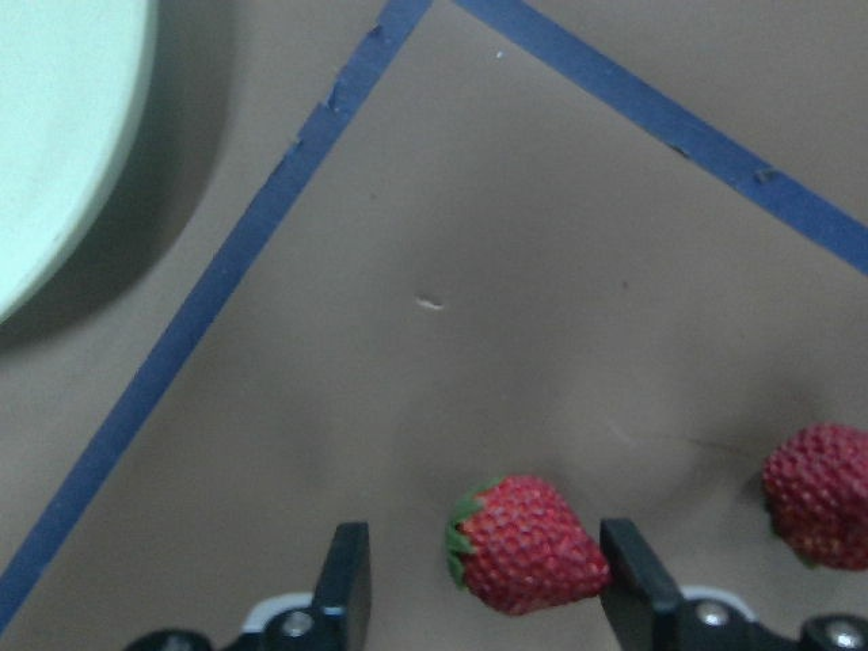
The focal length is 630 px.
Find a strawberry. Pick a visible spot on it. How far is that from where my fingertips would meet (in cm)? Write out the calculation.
Where the fingertips would meet: pixel (483, 554), depth: about 16.0 cm
Strawberry: pixel (522, 552), depth: about 14.0 cm
Ahead = object depth - fingertip depth = 14.0 - 16.0 = -2.0 cm
Right of the fingertips: about 0.7 cm
Down from the fingertips: about -0.8 cm
Distance = sqrt(ahead^2 + right^2 + down^2) = sqrt((-2.0)^2 + 0.7^2 + (-0.8)^2) = 2.3 cm
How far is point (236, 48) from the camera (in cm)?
17.0
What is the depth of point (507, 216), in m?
0.164
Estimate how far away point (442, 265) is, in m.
0.166
